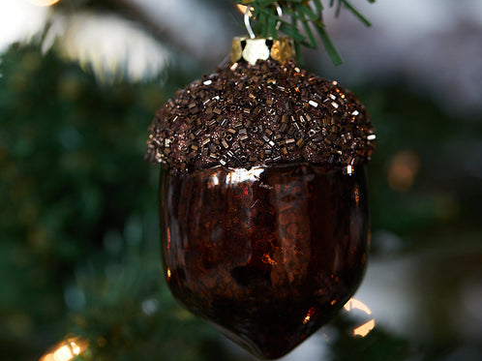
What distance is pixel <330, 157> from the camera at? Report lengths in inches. about 10.3 inches
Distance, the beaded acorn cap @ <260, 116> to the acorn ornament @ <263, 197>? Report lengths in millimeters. about 24 millimeters
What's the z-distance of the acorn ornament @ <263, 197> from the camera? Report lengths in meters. about 0.260 meters
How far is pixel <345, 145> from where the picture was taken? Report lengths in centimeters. about 26.6 centimeters
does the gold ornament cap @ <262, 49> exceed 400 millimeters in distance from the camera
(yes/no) no
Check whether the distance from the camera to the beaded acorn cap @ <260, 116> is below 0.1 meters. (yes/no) no
